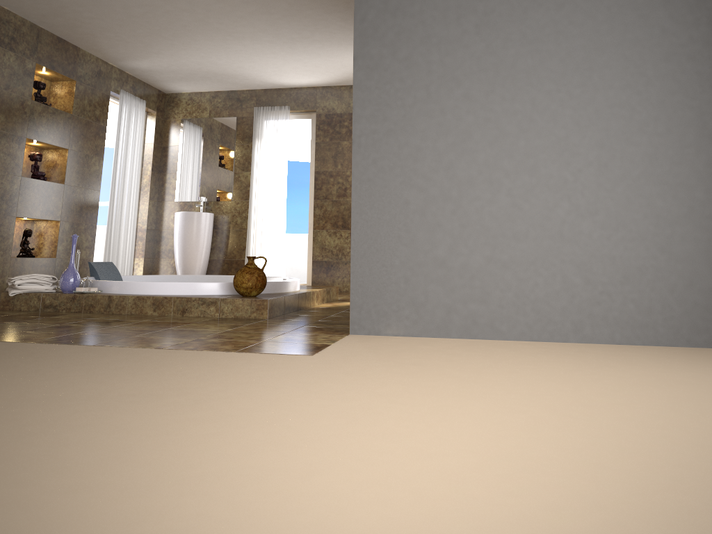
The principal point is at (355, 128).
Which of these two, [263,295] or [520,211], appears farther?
[263,295]

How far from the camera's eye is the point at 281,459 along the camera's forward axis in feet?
3.89

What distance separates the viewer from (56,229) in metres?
5.88

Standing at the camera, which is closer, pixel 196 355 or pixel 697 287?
pixel 196 355

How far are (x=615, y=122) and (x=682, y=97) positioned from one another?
1.15 feet

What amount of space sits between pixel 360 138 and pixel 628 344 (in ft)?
5.50

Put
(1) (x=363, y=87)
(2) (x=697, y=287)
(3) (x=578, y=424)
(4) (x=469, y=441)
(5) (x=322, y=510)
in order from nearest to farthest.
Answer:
1. (5) (x=322, y=510)
2. (4) (x=469, y=441)
3. (3) (x=578, y=424)
4. (2) (x=697, y=287)
5. (1) (x=363, y=87)

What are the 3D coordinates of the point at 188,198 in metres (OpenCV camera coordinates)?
(-2.11, 0.88, 7.59)

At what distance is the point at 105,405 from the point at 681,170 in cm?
272

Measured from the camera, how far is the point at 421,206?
3.20m

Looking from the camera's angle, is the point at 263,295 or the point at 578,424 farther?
the point at 263,295

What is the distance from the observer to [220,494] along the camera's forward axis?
1012 millimetres

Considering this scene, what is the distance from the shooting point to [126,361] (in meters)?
2.26

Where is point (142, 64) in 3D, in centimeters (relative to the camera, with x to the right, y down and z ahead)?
(-240, -73, 678)

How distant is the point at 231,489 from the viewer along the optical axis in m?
1.03

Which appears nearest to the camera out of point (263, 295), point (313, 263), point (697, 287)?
point (697, 287)

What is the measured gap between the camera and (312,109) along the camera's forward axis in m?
7.52

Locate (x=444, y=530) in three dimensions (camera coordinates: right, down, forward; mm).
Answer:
(131, 593, 887)

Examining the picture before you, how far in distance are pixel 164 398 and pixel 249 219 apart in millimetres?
5714

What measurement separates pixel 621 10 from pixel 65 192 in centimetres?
527

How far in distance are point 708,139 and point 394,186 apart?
5.22ft

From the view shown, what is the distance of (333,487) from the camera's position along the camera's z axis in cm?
105

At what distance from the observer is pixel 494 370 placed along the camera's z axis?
2.18 meters
